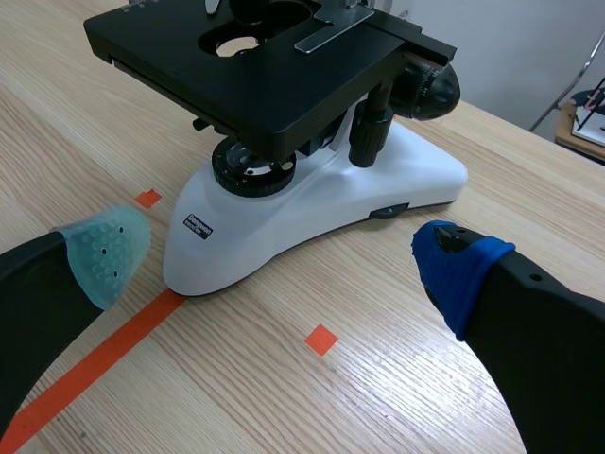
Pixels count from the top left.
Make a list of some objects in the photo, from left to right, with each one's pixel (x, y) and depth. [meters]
- red tape strip: [30, 419], 0.241 m
- red tape square: [146, 200], 0.358 m
- white and black microscope: [305, 96], 0.171 m
- red tape square: [321, 340], 0.292 m

